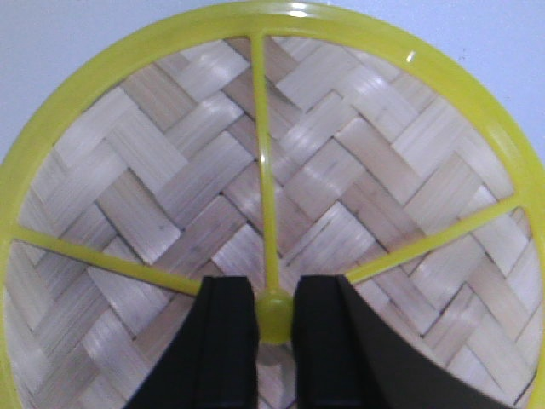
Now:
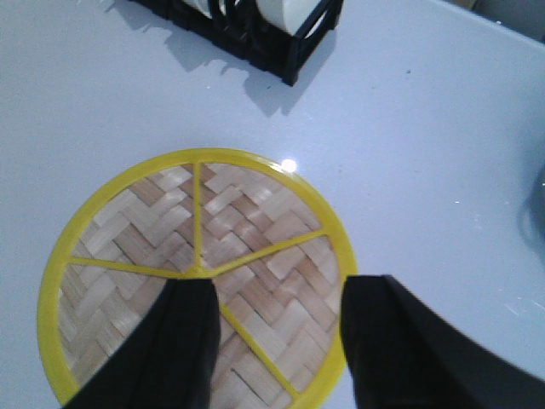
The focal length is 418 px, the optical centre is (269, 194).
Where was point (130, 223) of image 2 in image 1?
[128, 168]
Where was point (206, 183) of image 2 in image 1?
[280, 85]
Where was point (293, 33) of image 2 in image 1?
out of view
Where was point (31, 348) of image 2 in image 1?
hidden
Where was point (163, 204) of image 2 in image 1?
[194, 128]
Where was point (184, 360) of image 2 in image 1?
on the gripper
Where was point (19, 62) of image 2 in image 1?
out of view
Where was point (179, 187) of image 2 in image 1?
[223, 92]
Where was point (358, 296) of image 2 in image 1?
on the gripper
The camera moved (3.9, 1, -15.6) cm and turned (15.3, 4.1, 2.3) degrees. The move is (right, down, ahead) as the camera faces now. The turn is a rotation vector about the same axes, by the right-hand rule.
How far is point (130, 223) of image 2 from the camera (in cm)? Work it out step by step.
Same point in image 1: (128, 168)
Lens distortion: small
Without the rotation = (128, 168) rotated by (-15.3, -4.1, -2.3) degrees = (92, 288)
Disparity in y = 288 − 223 = 65 px
Pixels from centre = 288 − 194 = 94 px
Depth = (focal length × move down − pixels from centre × move ahead) ÷ disparity = (418 × 1 − 94 × (-15.6)) ÷ 65 = (418 − (-1466.4)) ÷ 65 = 1884.4 ÷ 65 = 29.0 cm
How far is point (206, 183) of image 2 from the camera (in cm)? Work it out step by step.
Same point in image 1: (280, 85)
Lens distortion: small
Without the rotation = (280, 85) rotated by (-15.3, -4.1, -2.3) degrees = (248, 199)
Disparity in x = 248 − 206 = 42 px
Pixels from centre = 248 − 269 = -21 px
Depth = (focal length × move right − pixels from centre × move ahead) ÷ disparity = (418 × 3.9 − (-21) × (-15.6)) ÷ 42 = (1630.2 − 327.6) ÷ 42 = 1302.6 ÷ 42 = 31.0 cm
